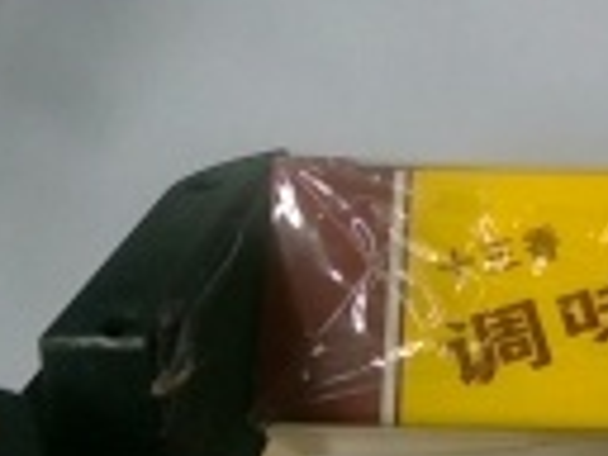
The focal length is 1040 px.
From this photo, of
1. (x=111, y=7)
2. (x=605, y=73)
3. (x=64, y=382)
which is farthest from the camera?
(x=111, y=7)

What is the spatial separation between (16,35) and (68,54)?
0.015 m

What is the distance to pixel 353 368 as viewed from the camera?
0.242 feet

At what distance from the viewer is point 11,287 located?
24.5cm

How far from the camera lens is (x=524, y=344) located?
0.230 ft

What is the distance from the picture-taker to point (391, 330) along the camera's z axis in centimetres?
7.3

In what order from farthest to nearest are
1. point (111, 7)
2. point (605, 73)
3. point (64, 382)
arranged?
point (111, 7) > point (605, 73) > point (64, 382)

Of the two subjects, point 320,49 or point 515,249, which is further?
point 320,49

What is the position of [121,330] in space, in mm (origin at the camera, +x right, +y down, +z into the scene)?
(-11, 6, 68)

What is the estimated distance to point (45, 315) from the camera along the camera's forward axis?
24.1 cm

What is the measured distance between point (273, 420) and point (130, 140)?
184 millimetres

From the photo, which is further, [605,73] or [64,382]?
[605,73]

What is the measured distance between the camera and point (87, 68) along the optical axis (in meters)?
0.263

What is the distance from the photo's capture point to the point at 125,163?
0.823 feet

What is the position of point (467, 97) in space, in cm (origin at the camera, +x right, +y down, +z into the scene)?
(3.9, -3.1, 24.0)

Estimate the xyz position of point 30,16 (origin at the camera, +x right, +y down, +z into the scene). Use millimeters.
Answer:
(-67, -53, 272)

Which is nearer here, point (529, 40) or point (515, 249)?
point (515, 249)

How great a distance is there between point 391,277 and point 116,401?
0.066 feet

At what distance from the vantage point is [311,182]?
7.9 centimetres

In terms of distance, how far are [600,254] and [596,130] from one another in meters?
0.168

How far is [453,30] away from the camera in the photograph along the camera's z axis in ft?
0.812

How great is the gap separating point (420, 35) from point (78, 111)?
0.084 m
